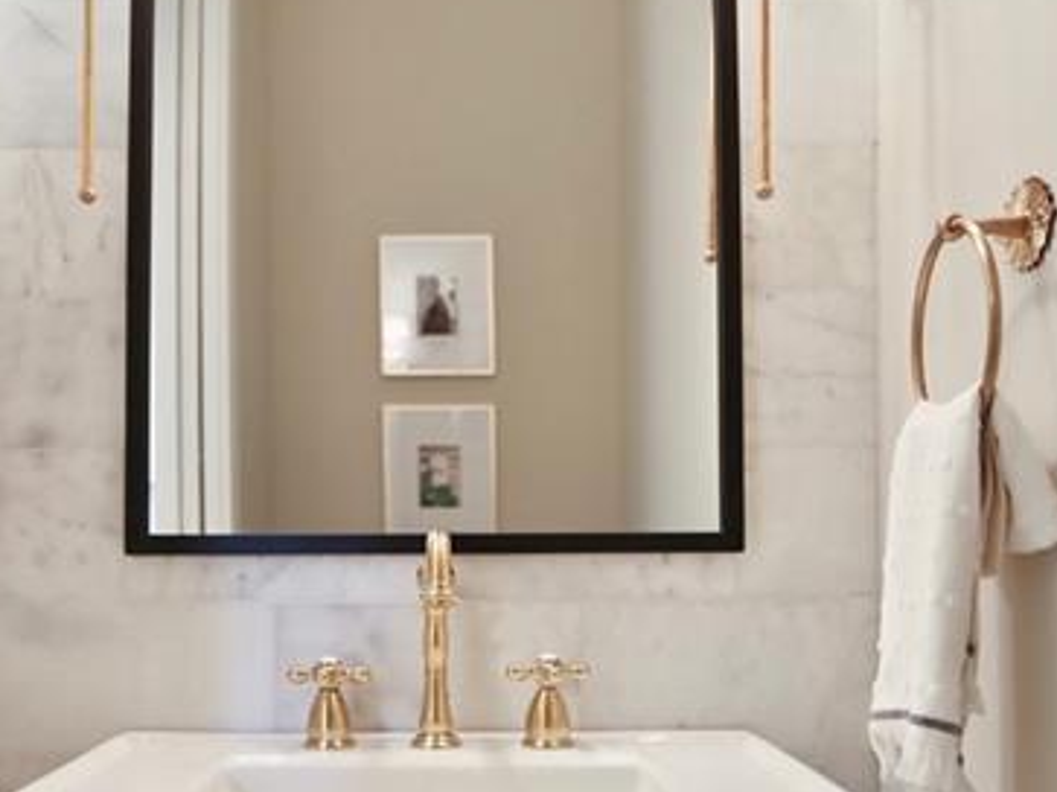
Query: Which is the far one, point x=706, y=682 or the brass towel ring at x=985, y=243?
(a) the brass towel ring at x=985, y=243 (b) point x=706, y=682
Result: b
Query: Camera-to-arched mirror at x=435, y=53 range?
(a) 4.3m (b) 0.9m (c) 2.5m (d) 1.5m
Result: c
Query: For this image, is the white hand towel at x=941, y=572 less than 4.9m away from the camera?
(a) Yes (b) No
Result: a
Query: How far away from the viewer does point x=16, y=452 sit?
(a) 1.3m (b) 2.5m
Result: b
